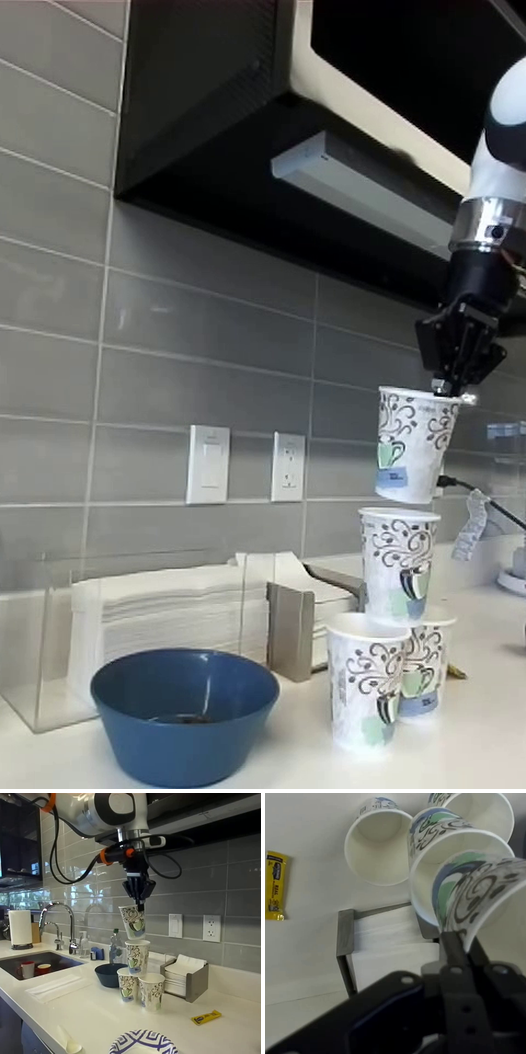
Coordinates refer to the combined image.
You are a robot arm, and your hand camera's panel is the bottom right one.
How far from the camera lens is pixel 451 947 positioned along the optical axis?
15.0cm

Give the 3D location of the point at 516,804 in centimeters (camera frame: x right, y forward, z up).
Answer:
(16.8, 48.0, 16.4)

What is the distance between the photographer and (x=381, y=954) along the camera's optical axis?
486mm

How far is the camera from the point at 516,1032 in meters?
0.101

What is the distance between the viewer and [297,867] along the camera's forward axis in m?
0.496

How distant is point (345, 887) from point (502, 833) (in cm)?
23.9

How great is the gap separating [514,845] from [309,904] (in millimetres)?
319

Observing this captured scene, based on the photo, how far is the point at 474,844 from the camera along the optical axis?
0.869 ft

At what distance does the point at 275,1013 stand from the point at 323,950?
6.16 inches

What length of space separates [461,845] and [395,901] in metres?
0.290

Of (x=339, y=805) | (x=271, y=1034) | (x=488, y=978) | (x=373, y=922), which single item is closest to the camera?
(x=488, y=978)

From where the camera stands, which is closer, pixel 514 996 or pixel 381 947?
pixel 514 996

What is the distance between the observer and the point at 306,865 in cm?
49.7

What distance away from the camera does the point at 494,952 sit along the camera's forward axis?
8.46 inches

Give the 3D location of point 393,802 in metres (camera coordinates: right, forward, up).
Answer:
(-0.002, 0.429, 0.149)

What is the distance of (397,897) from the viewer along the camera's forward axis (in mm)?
545
